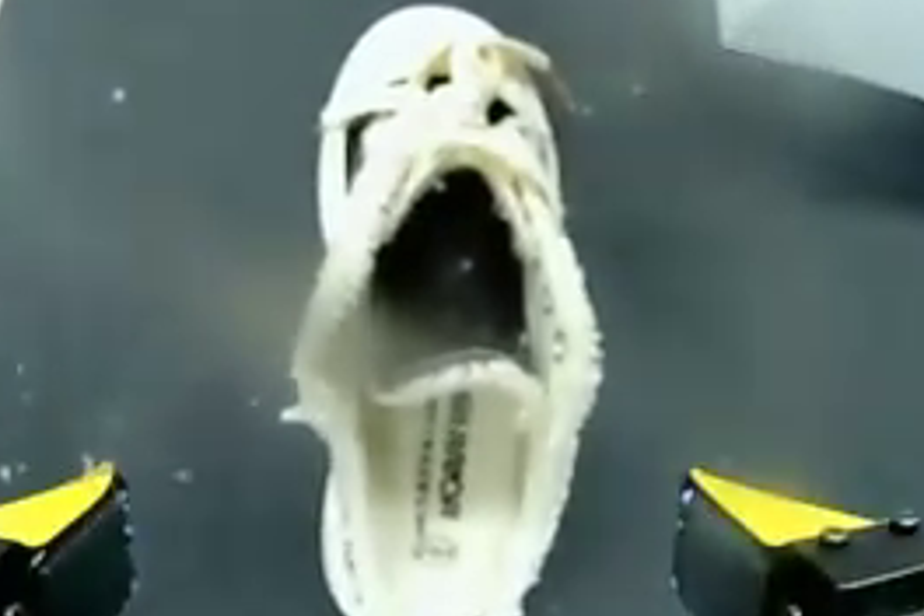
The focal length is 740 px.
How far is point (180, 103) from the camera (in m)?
0.322
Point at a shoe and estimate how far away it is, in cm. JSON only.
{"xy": [446, 358], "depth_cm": 22.5}
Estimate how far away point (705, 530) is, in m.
0.086
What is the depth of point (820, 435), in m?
0.324
